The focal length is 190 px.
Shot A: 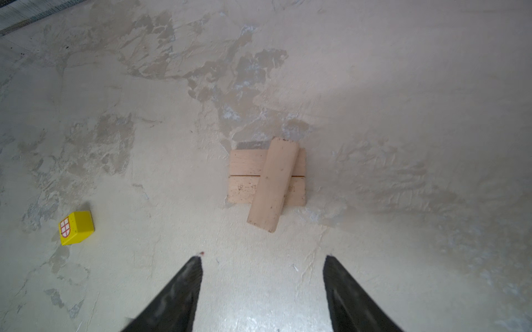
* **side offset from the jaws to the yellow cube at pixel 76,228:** 22.3 cm to the left
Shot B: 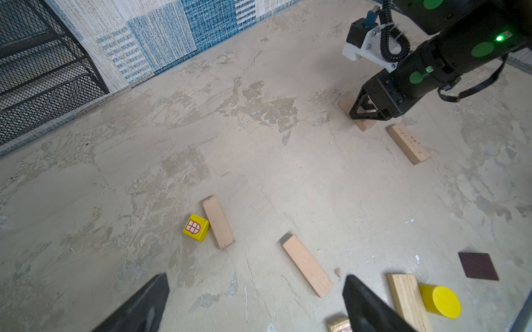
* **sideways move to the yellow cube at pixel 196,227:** 8.6 cm to the left
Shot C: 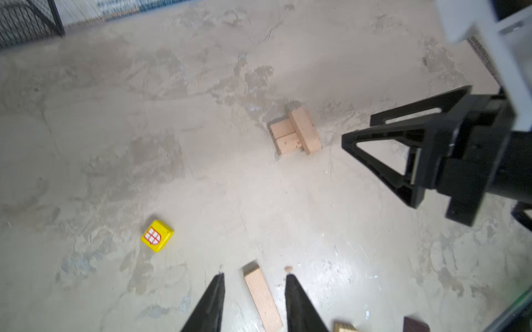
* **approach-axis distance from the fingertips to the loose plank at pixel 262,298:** 8.7 cm
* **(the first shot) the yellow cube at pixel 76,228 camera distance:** 22.6 cm
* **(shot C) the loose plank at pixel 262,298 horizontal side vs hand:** Right
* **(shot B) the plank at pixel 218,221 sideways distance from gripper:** 5.4 cm to the left
